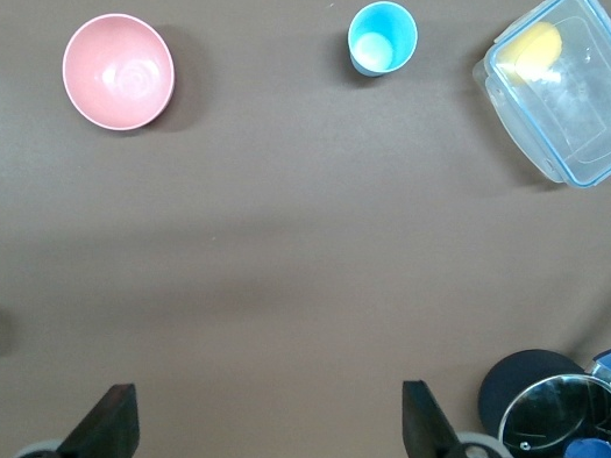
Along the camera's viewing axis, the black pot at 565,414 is 61 cm out.
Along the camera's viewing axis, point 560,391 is 60 cm out.
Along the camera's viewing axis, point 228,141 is 59 cm out.
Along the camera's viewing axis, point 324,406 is 65 cm out.
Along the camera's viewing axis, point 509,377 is 59 cm out.
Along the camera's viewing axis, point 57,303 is 63 cm out.
